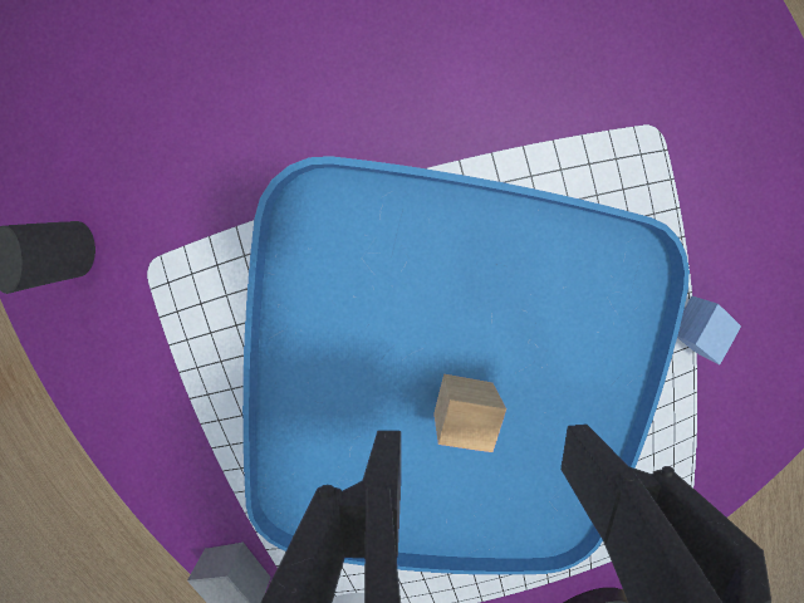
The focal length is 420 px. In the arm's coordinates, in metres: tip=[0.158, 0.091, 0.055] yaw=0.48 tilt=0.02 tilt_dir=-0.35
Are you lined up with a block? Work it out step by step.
Block: pixel (469, 413)
Where the gripper would land: (468, 402)
Offset right in the picture ≈ 0.000 m
Offset up in the picture ≈ -0.006 m
Picture right, in the arm's axes = (cos(yaw), sin(yaw)) = (cos(0.48), sin(0.48)) = (0.887, 0.462)
Picture up, in the arm's axes = (-sin(yaw), cos(yaw)) = (-0.462, 0.887)
Move = offset right · picture right + offset up · picture up = 0.000 · (0.887, 0.462) + (-0.006) · (-0.462, 0.887) = (0.003, -0.005) m
Goal = tip + move = (0.158, 0.091) + (0.003, -0.005) = (0.161, 0.086) m
Distance to move = √(0.003² + (-0.005)²) = 0.006 m
Lined up (within 0.02 m)? 0.006 < 0.02, so yes
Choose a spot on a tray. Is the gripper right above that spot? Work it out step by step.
Tray: pixel (430, 309)
Where the gripper would land: (468, 402)
Offset right in the picture ≈ -0.018 m
Offset up in the picture ≈ 0.040 m
Picture right, in the arm's axes = (cos(yaw), sin(yaw)) = (cos(0.48), sin(0.48)) = (0.887, 0.462)
Picture up, in the arm's axes = (-sin(yaw), cos(yaw)) = (-0.462, 0.887)
Move = offset right · picture right + offset up · picture up = -0.018 · (0.887, 0.462) + 0.040 · (-0.462, 0.887) = (-0.034, 0.027) m
Goal = tip + move = (0.158, 0.091) + (-0.034, 0.027) = (0.124, 0.118) m
Distance to move = √((-0.034)² + 0.027²) = 0.043 m
Lined up (within 0.02 m)? 0.043 ≥ 0.02, so no
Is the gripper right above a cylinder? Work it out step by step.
Cylinder: pixel (39, 254)
Where the gripper would land: (468, 402)
Offset right in the picture ≈ -0.245 m
Offset up in the picture ≈ 0.082 m
Picture right, in the arm's axes = (cos(yaw), sin(yaw)) = (cos(0.48), sin(0.48)) = (0.887, 0.462)
Picture up, in the arm's axes = (-sin(yaw), cos(yaw)) = (-0.462, 0.887)
Move = offset right · picture right + offset up · picture up = -0.245 · (0.887, 0.462) + 0.082 · (-0.462, 0.887) = (-0.255, -0.040) m
Goal = tip + move = (0.158, 0.091) + (-0.255, -0.040) = (-0.097, 0.051) m
Distance to move = √((-0.255)² + (-0.040)²) = 0.258 m
Lined up (within 0.02 m)? 0.258 ≥ 0.02, so no
